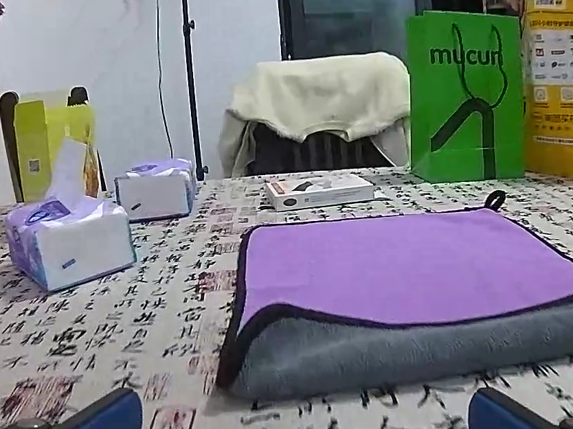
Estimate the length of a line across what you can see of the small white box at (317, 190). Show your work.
Actual size ~ 14.1 cm
Edge pixels: (267, 196), (374, 185)
Size in the image = sqrt((374 - 267)**2 + (196 - 185)**2) = 108 px
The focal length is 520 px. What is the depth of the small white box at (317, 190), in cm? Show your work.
Distance = focal length * actual size / size in the image = 520 * 14.1 / 108 = 67.9 cm
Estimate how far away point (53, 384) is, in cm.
28.6
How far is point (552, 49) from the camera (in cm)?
71.4
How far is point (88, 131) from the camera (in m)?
0.74
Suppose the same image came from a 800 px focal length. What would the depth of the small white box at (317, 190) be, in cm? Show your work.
Distance = focal length * actual size / size in the image = 800 * 14.1 / 108 = 104.4 cm
